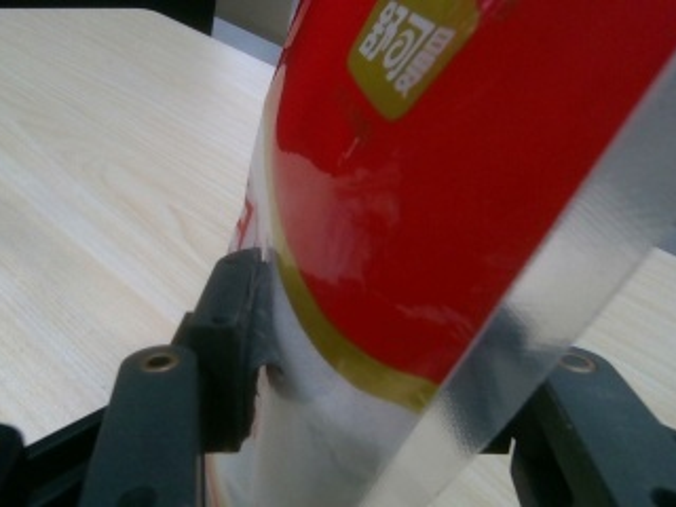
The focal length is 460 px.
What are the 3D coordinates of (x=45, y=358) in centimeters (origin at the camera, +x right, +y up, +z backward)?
(-13.1, -4.7, -19.4)

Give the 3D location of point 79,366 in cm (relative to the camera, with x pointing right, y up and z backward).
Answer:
(-11.6, -5.1, -19.6)

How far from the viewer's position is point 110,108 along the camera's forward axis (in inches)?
15.65

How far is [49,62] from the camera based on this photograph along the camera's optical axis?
44.0 cm

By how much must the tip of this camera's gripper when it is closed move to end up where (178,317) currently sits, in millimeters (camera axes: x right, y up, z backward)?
(-81, -27, -121)

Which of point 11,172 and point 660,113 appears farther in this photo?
point 11,172

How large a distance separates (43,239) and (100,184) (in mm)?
68

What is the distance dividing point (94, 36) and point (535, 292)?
2.078 ft

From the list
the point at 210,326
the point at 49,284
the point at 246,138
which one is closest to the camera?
the point at 210,326

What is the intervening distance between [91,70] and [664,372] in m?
0.553

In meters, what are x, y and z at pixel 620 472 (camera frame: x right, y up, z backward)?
(0.032, -0.025, -0.055)

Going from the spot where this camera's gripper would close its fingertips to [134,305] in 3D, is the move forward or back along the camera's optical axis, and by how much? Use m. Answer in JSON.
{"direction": "forward", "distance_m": 0.119}

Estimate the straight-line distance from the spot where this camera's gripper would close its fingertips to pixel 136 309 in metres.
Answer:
0.158

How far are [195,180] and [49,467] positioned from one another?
305 millimetres

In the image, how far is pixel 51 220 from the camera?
0.866 ft

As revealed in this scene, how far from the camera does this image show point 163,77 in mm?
488

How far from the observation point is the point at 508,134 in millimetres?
48

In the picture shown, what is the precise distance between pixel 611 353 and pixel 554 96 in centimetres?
31.4

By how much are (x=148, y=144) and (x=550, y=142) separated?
1.201ft

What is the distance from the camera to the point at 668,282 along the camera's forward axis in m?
0.422

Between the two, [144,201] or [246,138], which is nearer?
[144,201]

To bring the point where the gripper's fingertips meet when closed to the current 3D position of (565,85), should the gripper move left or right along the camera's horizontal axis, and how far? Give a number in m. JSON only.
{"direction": "right", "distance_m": 0.028}

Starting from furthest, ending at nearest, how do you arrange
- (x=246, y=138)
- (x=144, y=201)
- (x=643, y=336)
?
1. (x=246, y=138)
2. (x=643, y=336)
3. (x=144, y=201)

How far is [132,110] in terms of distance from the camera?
1.331 feet

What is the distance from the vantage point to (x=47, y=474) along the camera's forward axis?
0.187ft

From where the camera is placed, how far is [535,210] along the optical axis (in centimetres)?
5.6
